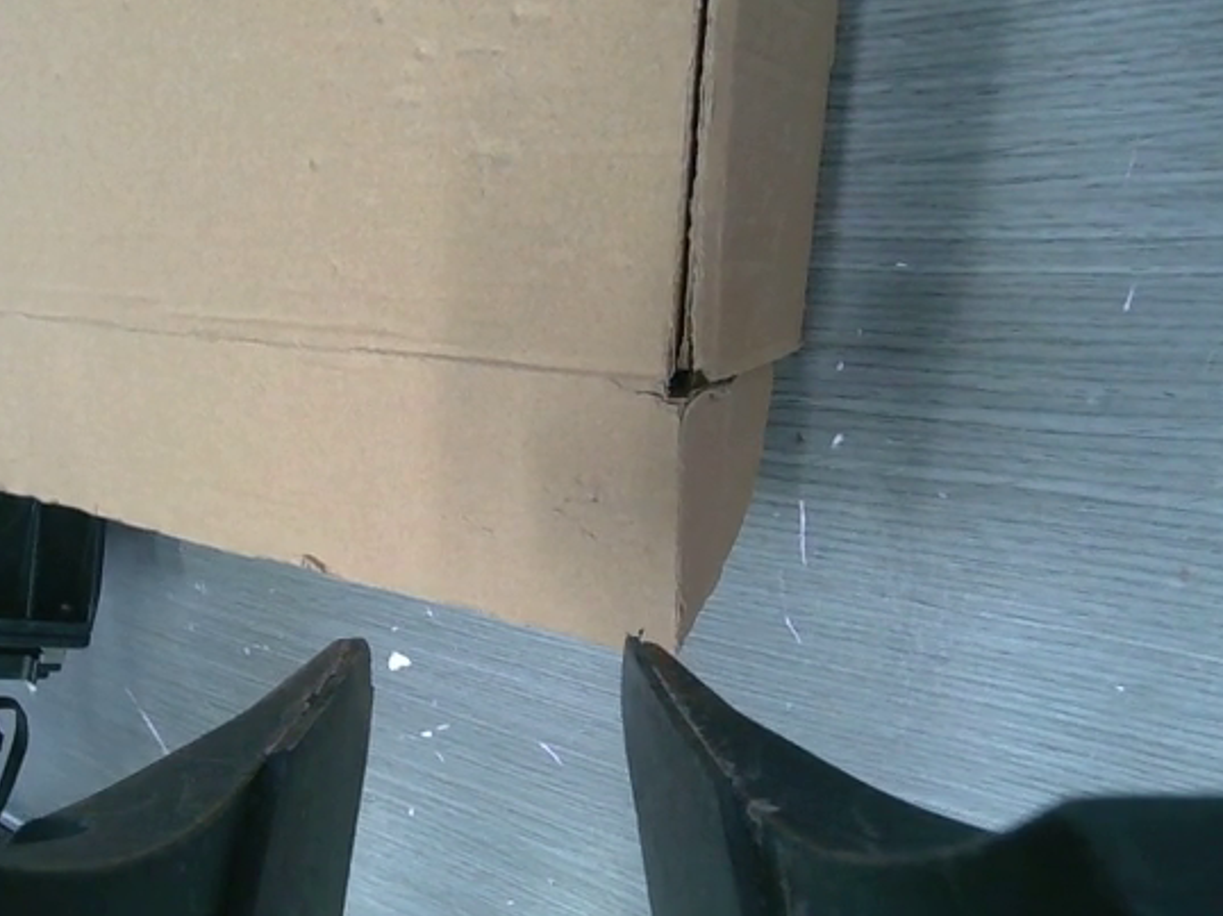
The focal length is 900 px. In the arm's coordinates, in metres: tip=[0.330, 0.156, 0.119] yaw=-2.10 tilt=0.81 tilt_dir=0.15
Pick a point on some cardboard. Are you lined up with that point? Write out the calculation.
Cardboard: at (405, 292)
Spot straight below the gripper: (596, 590)
Offset right in the image: about -0.042 m
Offset up in the image: about 0.059 m
Image right, in the arm's axes = (cos(yaw), sin(yaw)) = (cos(-2.10), sin(-2.10)) = (-0.505, -0.863)
Image up, in the arm's axes = (-sin(yaw), cos(yaw)) = (0.863, -0.505)
Move = offset right * image right + offset up * image up = -0.042 * (-0.505, -0.863) + 0.059 * (0.863, -0.505) = (0.072, 0.006) m
Goal = tip + move = (0.330, 0.156) + (0.072, 0.006) = (0.402, 0.162) m
Length of the move = sqrt(0.072^2 + 0.006^2) = 0.072 m
Lined up (within 0.02 m)? 0.072 >= 0.02, so no
